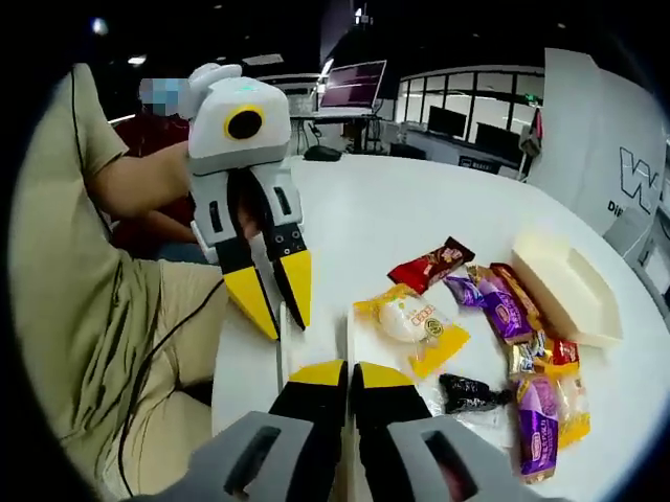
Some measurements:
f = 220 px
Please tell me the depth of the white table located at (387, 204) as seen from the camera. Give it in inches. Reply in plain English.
Somewhere near 12.4 inches.
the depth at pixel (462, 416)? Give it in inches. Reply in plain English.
Somewhere near 3.7 inches.
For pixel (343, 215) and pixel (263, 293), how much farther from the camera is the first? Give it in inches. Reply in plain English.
My estimate is 6.0 inches.
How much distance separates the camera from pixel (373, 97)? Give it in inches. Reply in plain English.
Approximately 24.7 inches.
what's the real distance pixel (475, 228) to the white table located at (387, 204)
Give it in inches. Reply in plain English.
About 5.4 inches.
